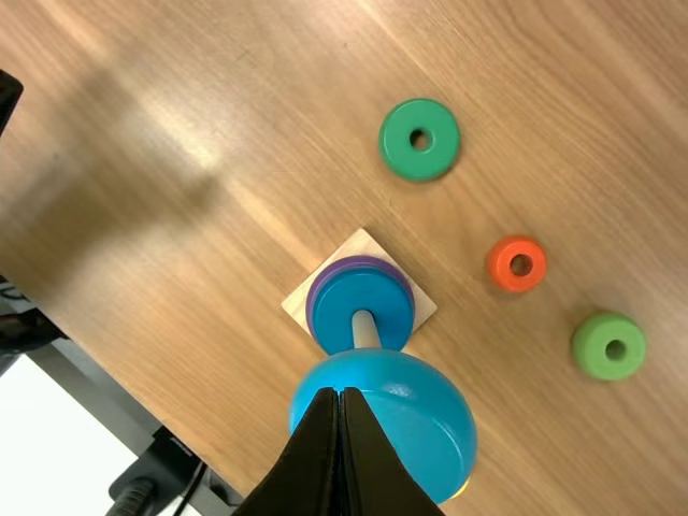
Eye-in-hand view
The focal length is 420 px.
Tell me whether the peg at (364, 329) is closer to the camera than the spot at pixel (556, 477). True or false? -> True
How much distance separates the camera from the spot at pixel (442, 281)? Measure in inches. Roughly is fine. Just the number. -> 13
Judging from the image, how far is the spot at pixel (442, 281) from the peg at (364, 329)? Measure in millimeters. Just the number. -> 113
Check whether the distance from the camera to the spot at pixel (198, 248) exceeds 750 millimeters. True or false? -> False
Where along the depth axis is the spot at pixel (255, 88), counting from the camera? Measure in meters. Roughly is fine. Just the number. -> 0.31
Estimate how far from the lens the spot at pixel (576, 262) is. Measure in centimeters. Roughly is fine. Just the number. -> 33
